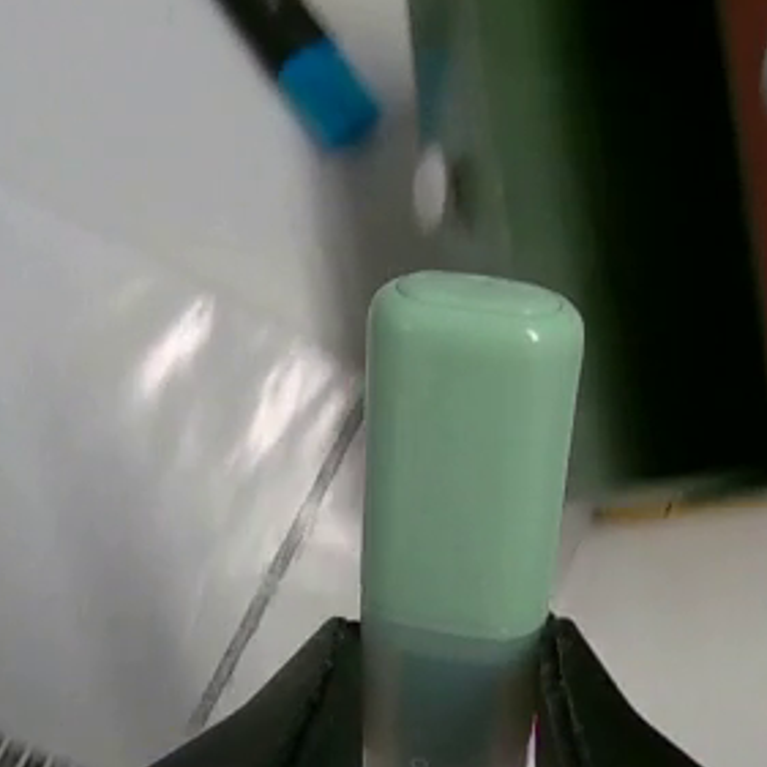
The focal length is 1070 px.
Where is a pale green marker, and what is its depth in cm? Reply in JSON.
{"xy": [476, 358], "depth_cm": 12.2}
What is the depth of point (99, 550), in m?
0.37
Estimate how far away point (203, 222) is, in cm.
39.3
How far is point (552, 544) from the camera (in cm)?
13.4
